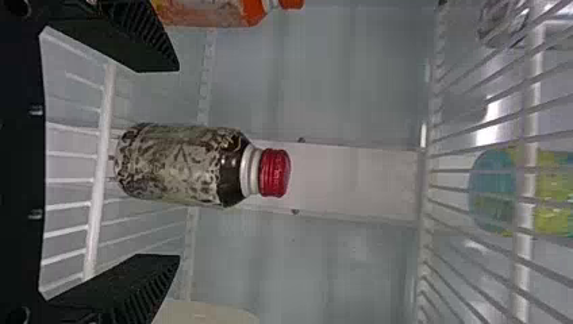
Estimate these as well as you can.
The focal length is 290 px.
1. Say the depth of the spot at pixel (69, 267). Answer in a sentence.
The camera sees the spot at pixel (69, 267) at a depth of 0.195 m.
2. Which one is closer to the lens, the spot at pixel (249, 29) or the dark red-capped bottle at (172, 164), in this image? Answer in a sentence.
Of the dark red-capped bottle at (172, 164) and the spot at pixel (249, 29), the one nearer the lens is the dark red-capped bottle at (172, 164).
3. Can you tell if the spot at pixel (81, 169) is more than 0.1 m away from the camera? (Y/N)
Y
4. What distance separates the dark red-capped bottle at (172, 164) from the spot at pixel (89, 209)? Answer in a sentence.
In the real scene, the dark red-capped bottle at (172, 164) and the spot at pixel (89, 209) are separated by 0.067 m, point to point.
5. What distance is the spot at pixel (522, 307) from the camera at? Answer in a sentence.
The distance from the camera to the spot at pixel (522, 307) is 0.165 m.
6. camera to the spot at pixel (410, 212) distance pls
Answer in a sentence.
Measured from the camera, the spot at pixel (410, 212) is 0.345 m away.
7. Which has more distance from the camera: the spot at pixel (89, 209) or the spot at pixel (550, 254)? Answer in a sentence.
Measured from the camera, the farther of the spot at pixel (550, 254) and the spot at pixel (89, 209) is the spot at pixel (89, 209).
